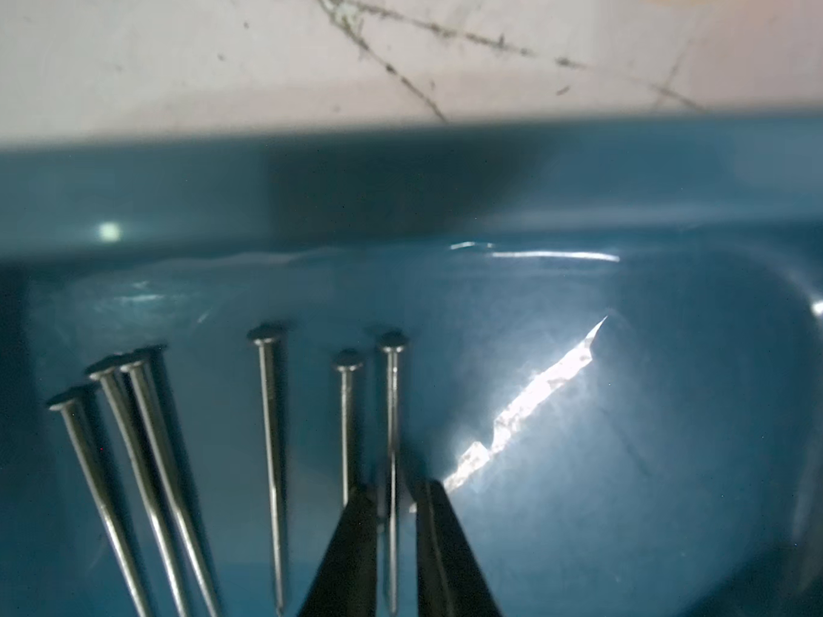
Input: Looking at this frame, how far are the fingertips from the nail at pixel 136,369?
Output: 0.065 metres
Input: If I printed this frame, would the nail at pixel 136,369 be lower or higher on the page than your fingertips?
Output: higher
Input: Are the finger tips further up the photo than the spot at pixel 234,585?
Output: yes
